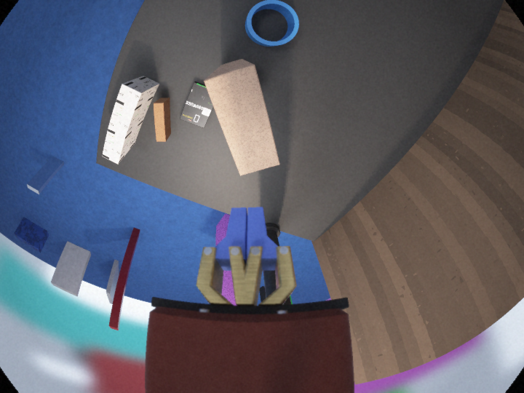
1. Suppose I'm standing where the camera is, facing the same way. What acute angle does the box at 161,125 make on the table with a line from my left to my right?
80 degrees
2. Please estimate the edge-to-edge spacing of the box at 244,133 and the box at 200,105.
1.9 cm
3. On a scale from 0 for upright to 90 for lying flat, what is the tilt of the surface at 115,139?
90 degrees
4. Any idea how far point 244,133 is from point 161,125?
27.0 cm
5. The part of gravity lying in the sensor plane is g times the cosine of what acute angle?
48 degrees
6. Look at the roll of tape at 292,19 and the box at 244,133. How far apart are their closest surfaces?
4.4 cm
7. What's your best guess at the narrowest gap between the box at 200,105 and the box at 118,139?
7.2 cm
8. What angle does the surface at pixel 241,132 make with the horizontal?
0 degrees
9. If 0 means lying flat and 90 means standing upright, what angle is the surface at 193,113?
0 degrees
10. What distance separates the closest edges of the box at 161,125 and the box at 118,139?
1.6 cm
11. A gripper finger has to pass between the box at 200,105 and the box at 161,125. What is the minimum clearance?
2.4 cm
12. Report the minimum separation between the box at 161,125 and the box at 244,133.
12.6 cm
